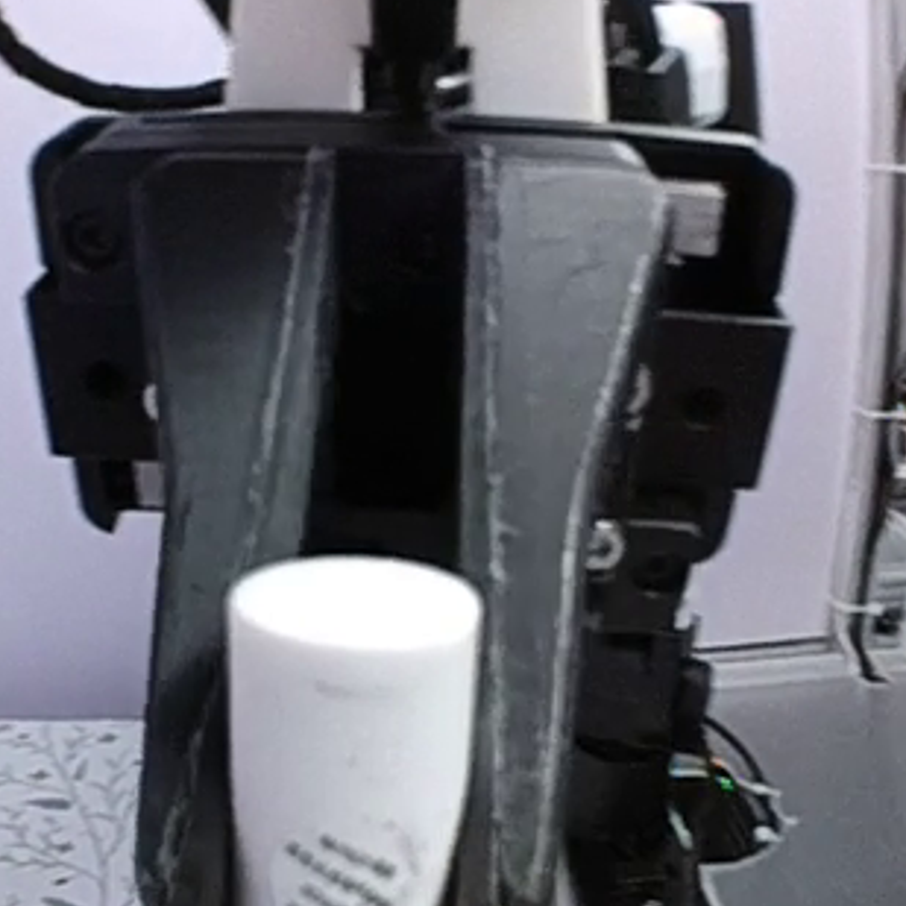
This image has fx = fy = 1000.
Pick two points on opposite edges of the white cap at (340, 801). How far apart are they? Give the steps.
Actual span ≈ 1.5 cm
Edge pixels: (233, 801), (464, 801)
Span in the image = 464 − 233 = 231 px
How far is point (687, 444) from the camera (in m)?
0.13
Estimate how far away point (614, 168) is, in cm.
9.9
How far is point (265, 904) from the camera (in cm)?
6.1
